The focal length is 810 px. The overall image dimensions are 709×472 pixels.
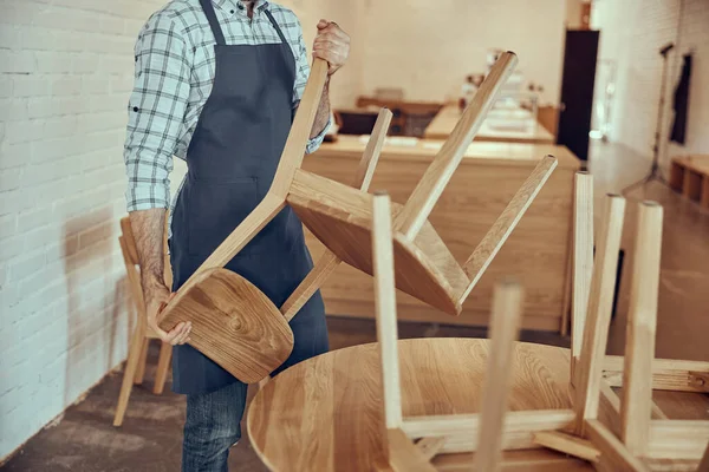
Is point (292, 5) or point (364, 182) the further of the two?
point (292, 5)

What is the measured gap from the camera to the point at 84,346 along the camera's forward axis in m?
3.23

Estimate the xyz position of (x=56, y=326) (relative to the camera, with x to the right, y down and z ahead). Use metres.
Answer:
(-1.10, 0.33, 2.98)

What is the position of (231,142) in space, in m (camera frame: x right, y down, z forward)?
(-0.26, -0.20, 1.74)

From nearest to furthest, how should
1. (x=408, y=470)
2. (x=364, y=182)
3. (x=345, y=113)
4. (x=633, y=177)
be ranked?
1. (x=408, y=470)
2. (x=364, y=182)
3. (x=345, y=113)
4. (x=633, y=177)

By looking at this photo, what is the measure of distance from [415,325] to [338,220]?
3.31 meters

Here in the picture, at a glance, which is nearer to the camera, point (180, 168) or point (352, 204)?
point (352, 204)

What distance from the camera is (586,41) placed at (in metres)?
8.93

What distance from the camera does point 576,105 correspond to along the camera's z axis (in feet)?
30.0

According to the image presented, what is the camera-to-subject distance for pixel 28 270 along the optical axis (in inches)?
108

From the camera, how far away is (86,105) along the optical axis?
3.04 meters

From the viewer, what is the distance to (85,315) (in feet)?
10.5

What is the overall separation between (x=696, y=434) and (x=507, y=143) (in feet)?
14.0

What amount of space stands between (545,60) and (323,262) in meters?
9.84

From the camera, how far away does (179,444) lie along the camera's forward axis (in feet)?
9.46

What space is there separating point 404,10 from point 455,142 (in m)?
10.4

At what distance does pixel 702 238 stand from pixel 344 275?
3.63 m

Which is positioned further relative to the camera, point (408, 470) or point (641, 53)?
point (641, 53)

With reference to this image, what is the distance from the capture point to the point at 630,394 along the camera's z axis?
1049 mm

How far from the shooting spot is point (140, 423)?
3055 mm

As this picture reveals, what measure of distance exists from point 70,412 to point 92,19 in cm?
149

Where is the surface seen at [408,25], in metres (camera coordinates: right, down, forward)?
(0.73, -2.87, 11.05)

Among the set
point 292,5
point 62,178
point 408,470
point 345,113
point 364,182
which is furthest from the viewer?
point 345,113
